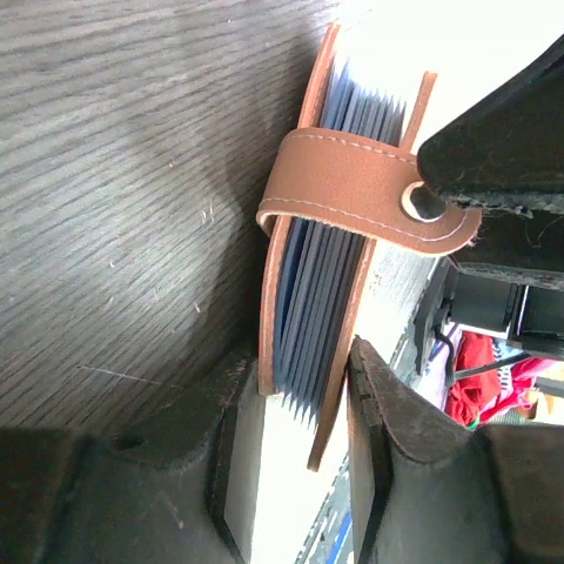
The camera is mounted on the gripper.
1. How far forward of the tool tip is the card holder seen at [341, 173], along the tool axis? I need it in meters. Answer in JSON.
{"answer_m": 0.01}
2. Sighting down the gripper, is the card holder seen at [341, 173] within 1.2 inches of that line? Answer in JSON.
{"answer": false}
